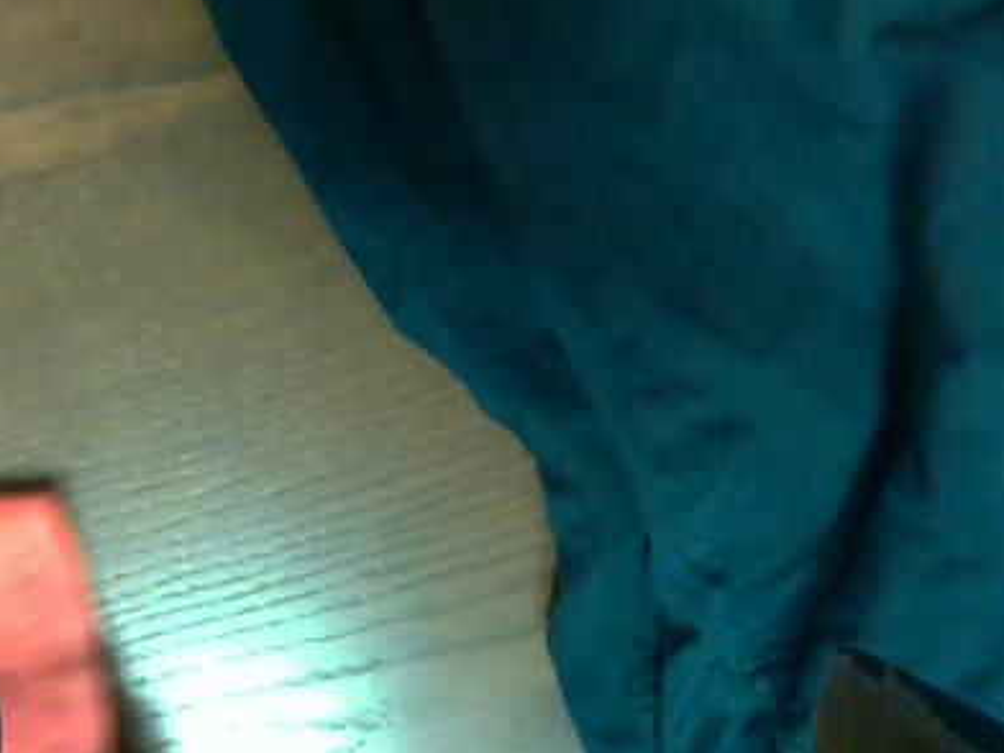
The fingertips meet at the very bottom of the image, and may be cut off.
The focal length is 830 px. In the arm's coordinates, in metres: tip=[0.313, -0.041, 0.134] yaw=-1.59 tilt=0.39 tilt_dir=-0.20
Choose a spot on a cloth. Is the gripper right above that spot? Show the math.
Cloth: pixel (779, 216)
Where the gripper would land: (364, 512)
Error right in the image: about 0.110 m
Error up in the image: about 0.083 m
Image right, in the arm's axes = (cos(yaw), sin(yaw)) = (cos(-1.59), sin(-1.59)) = (-0.019, -1.000)
Image up, in the arm's axes = (-sin(yaw), cos(yaw)) = (1.000, -0.019)
Move = error right * image right + error up * image up = 0.110 * (-0.019, -1.000) + 0.083 * (1.000, -0.019) = (0.081, -0.112) m
Goal = tip + move = (0.313, -0.041) + (0.081, -0.112) = (0.394, -0.153) m
Distance to move = sqrt(0.081^2 + (-0.112)^2) = 0.138 m
Lined up (within 0.02 m)? 0.138 >= 0.02, so no
